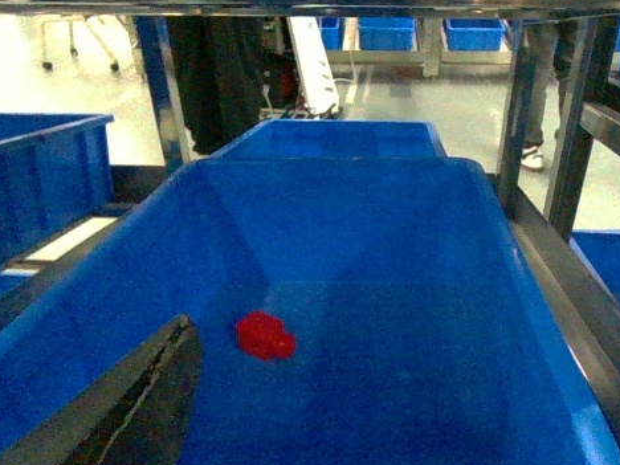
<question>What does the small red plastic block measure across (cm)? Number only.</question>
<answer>5.6</answer>
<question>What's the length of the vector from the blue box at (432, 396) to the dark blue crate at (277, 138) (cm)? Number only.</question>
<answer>68.7</answer>
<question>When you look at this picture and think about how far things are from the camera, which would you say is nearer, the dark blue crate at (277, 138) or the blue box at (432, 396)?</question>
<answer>blue box</answer>
